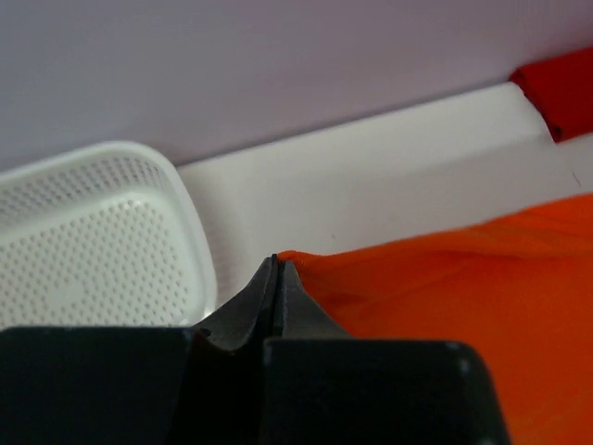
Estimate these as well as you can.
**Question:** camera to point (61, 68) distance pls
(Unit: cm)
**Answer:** About 26.9 centimeters

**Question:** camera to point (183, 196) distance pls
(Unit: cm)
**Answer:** About 37.9 centimeters

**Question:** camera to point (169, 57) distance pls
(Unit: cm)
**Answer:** About 29.2 centimeters

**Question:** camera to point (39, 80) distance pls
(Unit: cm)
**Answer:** About 27.4 centimeters

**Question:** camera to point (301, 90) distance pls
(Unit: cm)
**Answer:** About 39.8 centimeters

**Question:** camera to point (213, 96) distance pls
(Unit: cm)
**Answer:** About 36.1 centimeters

